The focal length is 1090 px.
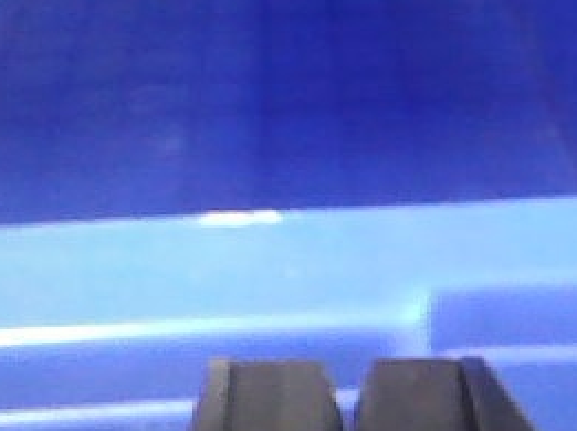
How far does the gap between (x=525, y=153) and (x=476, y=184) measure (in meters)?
0.03

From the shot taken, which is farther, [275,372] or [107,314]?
[107,314]

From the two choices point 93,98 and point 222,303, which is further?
point 93,98

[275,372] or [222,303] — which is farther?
[222,303]

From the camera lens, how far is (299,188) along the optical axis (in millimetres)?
428

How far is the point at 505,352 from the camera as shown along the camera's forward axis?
154 millimetres

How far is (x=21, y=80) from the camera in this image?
0.51 meters

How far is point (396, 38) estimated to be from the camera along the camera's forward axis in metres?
0.52

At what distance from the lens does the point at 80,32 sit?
542mm

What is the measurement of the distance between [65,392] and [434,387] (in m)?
0.07

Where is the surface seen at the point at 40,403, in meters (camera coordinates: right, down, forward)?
(-0.034, 0.026, 0.156)

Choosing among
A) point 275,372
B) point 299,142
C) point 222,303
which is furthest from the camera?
point 299,142

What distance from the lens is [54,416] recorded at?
157 millimetres

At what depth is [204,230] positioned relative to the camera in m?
0.16

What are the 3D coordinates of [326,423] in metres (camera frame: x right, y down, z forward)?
(0.003, 0.018, 0.099)

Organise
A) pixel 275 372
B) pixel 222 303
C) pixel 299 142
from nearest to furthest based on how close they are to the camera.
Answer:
1. pixel 275 372
2. pixel 222 303
3. pixel 299 142

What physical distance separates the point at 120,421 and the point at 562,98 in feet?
1.08

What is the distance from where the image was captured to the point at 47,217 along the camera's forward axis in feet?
1.42

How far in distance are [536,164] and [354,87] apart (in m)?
0.10

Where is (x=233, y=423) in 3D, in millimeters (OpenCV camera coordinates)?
(-5, 19, 100)

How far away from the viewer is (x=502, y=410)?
0.10 meters

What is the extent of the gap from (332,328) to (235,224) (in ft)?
0.08

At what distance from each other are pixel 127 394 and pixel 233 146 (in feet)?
0.99
